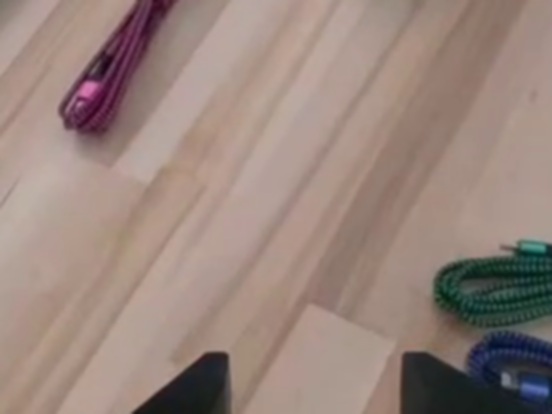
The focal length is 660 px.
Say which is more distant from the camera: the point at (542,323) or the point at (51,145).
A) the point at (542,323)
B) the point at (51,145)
B
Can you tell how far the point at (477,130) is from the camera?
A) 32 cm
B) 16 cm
A
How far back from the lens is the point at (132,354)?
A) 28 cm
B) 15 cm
A
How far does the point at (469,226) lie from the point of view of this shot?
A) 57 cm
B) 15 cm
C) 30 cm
C
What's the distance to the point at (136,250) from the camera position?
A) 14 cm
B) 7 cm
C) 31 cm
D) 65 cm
C
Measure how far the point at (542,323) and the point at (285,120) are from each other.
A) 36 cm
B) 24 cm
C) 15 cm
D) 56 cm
C
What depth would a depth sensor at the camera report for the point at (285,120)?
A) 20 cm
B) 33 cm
B
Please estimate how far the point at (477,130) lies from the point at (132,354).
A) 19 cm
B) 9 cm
A
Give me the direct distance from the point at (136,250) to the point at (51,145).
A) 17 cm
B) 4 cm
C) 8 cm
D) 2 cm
C
